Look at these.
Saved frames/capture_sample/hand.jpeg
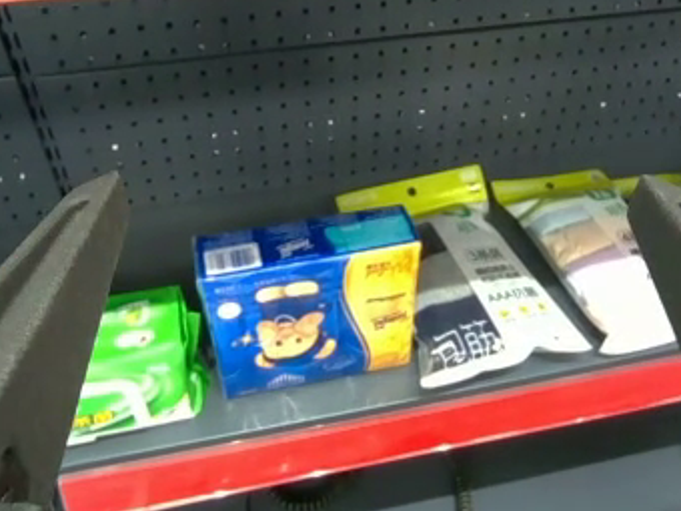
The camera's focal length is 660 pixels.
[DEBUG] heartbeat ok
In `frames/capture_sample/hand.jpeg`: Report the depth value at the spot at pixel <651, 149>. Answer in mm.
755 mm
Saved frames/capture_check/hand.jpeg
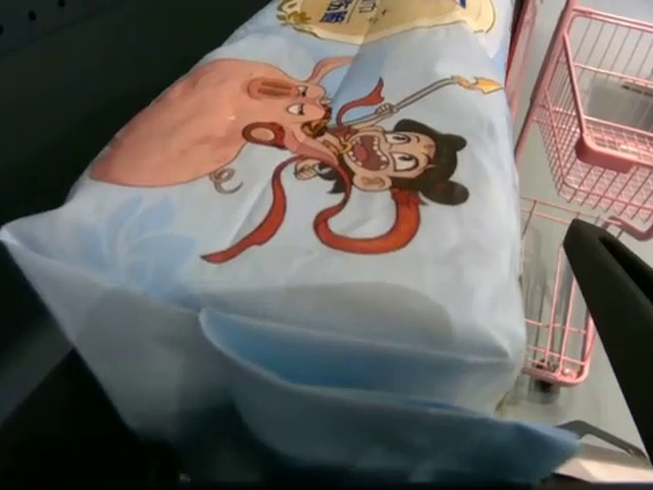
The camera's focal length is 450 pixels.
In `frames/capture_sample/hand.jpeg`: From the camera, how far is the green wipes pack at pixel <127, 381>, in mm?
467 mm
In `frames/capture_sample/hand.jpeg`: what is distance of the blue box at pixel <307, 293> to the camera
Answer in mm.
476 mm
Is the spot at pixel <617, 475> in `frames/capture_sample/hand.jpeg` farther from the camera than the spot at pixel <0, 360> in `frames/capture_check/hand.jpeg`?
yes
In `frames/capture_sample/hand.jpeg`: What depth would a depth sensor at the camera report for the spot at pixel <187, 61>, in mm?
564 mm
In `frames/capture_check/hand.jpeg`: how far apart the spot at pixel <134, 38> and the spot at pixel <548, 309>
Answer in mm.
1336 mm
